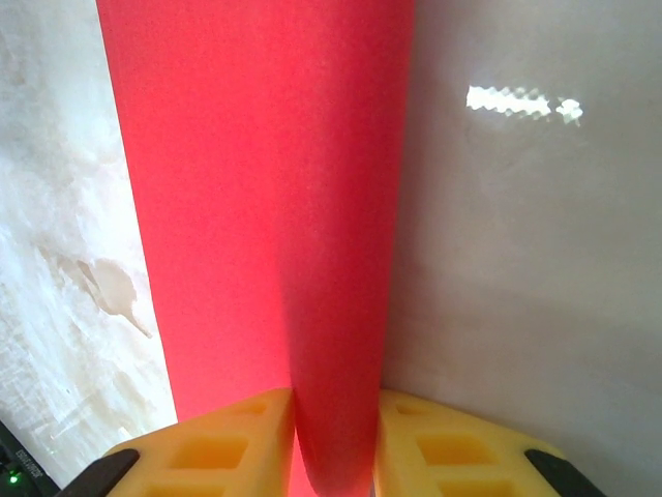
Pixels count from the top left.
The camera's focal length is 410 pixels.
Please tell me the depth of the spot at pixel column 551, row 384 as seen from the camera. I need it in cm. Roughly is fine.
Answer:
7cm
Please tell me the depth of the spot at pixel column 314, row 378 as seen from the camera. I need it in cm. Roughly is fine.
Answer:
8cm
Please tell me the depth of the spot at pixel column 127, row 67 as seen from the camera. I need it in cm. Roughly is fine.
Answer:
10cm
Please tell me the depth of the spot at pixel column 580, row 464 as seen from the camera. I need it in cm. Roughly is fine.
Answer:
7cm
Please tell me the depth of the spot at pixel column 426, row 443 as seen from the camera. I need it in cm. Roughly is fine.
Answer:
7cm
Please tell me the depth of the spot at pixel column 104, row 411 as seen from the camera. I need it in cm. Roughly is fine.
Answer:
21cm
